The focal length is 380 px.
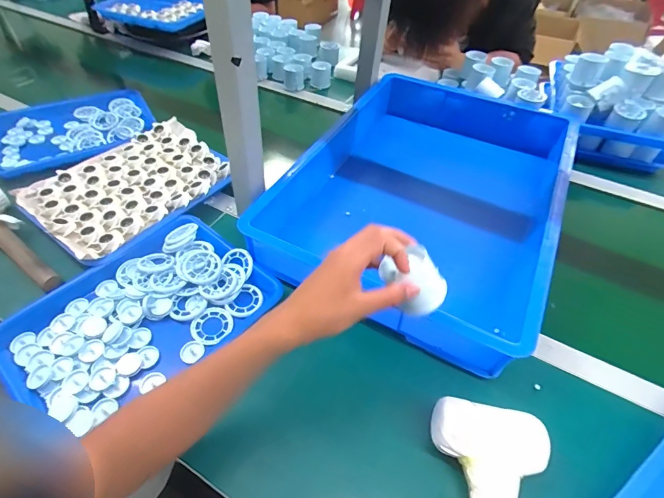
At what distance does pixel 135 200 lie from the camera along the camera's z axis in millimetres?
650

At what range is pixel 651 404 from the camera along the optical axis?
496 mm

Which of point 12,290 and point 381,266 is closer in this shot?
point 381,266

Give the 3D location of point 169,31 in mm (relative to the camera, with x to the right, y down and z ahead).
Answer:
(-501, -666, 1134)

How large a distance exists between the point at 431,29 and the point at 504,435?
0.93 m

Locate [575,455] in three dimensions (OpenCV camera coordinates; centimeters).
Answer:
(28.1, 24.0, 46.4)

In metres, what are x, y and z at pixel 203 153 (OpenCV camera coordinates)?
(-0.260, -0.192, 0.747)

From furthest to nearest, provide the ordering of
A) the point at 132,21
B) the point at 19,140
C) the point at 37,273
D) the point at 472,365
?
the point at 132,21 > the point at 19,140 > the point at 37,273 > the point at 472,365

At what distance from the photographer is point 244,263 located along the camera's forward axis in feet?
1.91

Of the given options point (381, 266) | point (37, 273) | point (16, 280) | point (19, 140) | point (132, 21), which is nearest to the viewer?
point (381, 266)

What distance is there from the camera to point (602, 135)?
0.85 meters

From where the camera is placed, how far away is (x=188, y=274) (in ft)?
1.82

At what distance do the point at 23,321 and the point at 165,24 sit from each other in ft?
3.32

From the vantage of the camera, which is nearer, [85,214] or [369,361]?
[369,361]

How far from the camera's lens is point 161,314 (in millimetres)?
530

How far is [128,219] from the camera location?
618 millimetres

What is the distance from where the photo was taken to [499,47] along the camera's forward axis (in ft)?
3.73

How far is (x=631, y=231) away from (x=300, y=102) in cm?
117.1

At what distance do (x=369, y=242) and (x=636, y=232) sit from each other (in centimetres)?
137.5

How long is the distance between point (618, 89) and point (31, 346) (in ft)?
3.68

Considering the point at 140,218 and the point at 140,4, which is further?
the point at 140,4

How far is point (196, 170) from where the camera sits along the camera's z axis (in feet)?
2.37

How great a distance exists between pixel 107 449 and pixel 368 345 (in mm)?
332
